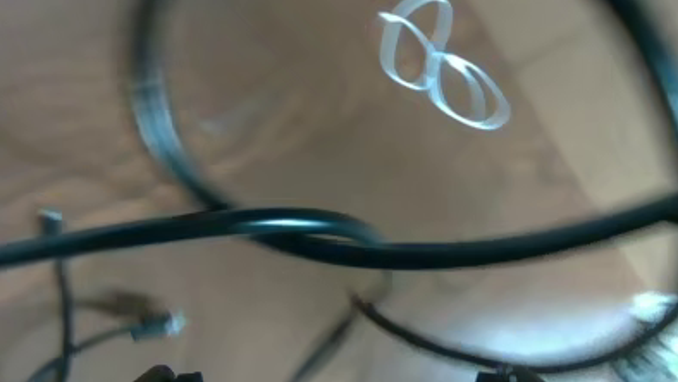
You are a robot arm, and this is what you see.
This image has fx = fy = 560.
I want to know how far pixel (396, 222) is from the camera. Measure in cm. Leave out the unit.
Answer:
53.9
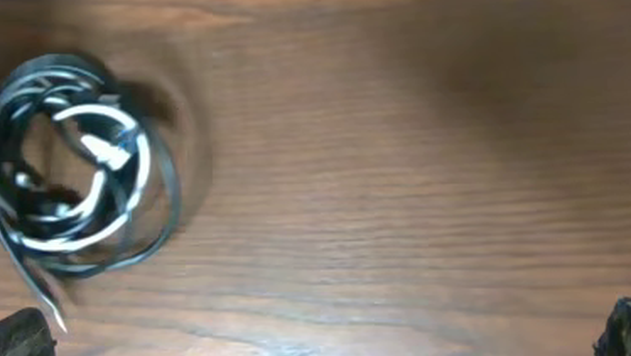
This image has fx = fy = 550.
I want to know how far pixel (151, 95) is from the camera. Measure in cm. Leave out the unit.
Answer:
31.5
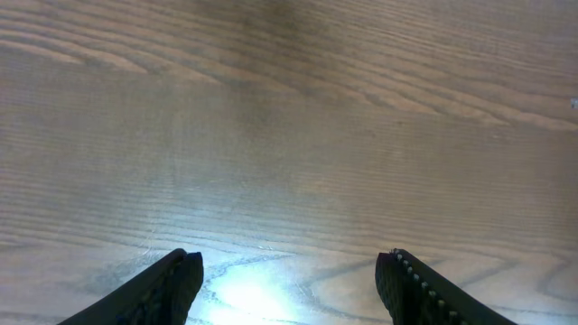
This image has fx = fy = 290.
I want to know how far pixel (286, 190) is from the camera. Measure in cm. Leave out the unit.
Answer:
32.7
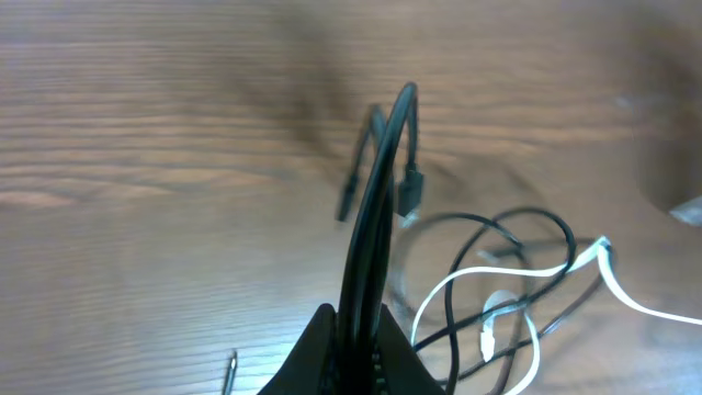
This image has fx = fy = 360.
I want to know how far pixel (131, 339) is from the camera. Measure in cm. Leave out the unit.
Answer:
28.3
